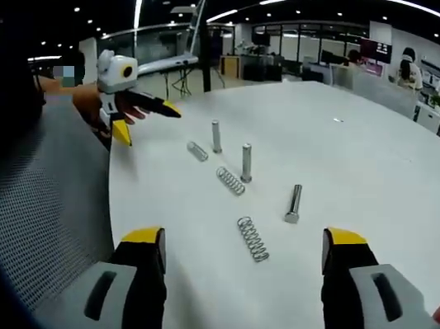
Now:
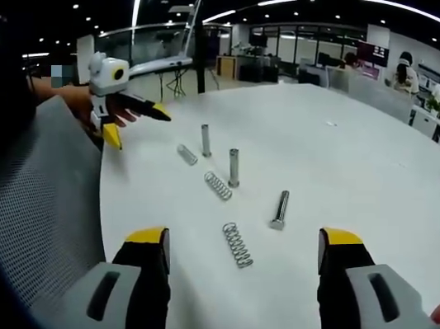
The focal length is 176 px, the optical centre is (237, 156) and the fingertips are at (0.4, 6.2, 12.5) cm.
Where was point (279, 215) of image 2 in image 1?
[293, 208]
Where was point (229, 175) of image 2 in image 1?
[241, 170]
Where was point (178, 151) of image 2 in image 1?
[188, 148]
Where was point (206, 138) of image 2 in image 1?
[217, 135]
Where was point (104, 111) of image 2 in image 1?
[113, 108]
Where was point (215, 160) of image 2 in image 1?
[226, 156]
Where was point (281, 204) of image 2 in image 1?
[295, 198]
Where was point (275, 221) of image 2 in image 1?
[289, 214]
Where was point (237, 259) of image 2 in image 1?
[253, 253]
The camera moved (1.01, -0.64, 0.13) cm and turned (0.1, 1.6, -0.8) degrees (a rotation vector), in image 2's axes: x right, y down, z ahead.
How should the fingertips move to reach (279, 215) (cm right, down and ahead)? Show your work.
Same point in image 1: (293, 208)
Lens distortion: small
Corrected for the turn = (293, 208) rotated by (-0.1, -1.6, 0.8) degrees = (287, 209)
Disparity in x = 287 - 279 = 8 px, too small to triangulate
Depth ≈ 19.4 cm
Right of the camera ≈ 4.9 cm
Down from the camera ≈ 6.9 cm
From the fingertips = (right, down, depth) - fingertips = (4.9, 6.9, 19.4) - (0.4, 6.2, 12.5) = (4.5, 0.7, 6.9) cm
Between the fingers? no
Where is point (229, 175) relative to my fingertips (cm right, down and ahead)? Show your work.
Same point in image 1: (241, 170)
Lens distortion: small
Corrected for the turn = (241, 170) rotated by (-0.1, -1.6, 0.8) degrees = (236, 170)
Disparity in x = 236 - 229 = 7 px, too small to triangulate
Depth ≈ 27.3 cm
Right of the camera = (x - centre x) × depth / focal length = (229 - 237) × 27.3 / 176 = -1.2 cm
Down from the camera = (y - centre y) × depth / focal length = (175 - 156) × 27.3 / 176 = 2.9 cm
From the fingertips = (right, down, depth) - fingertips = (-1.2, 2.9, 27.3) - (0.4, 6.2, 12.5) = (-1.6, -3.3, 14.8) cm
Between the fingers? no
